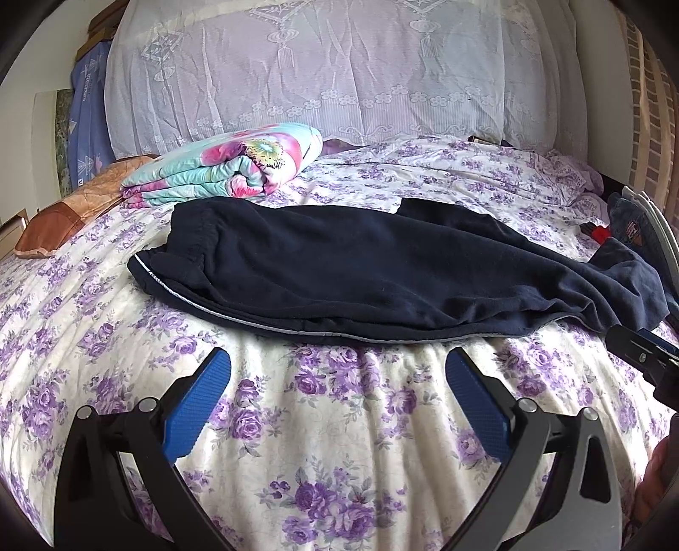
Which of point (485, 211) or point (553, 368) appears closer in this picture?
point (553, 368)

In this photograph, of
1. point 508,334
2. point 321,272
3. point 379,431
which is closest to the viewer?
point 379,431

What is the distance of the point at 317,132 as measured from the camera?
2.320 ft

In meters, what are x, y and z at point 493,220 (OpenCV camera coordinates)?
(0.182, -0.068, 0.261)

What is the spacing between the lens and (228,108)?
26.63 inches

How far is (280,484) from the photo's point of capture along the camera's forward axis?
10.0 cm

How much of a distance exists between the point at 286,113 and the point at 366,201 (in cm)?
50.2

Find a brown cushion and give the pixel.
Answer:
(64, 216)

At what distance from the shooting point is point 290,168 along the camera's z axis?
18.82 inches

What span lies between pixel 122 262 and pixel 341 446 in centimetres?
35.4

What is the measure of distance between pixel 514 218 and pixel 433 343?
1.296ft

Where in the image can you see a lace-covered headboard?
(323,72)

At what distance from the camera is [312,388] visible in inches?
5.97

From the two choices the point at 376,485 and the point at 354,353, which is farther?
the point at 354,353

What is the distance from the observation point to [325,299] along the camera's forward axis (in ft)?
0.65

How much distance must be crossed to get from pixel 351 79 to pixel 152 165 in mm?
607

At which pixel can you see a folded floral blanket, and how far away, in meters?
[229,170], 0.419 meters

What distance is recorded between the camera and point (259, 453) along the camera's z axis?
114 millimetres

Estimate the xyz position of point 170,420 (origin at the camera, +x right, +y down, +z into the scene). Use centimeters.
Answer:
(-5.1, 4.3, 5.9)

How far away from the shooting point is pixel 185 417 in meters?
0.07
